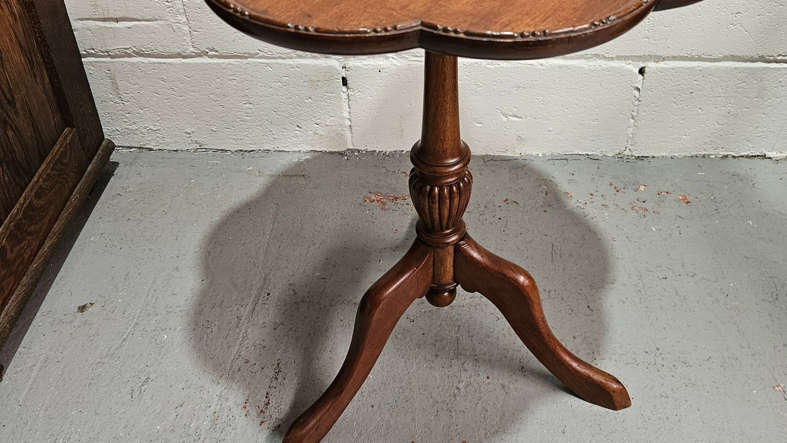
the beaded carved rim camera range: 1.10 metres
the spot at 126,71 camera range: 1.90 metres
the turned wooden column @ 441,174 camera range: 1.39 metres
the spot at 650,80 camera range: 1.88 metres
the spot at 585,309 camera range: 1.68 metres
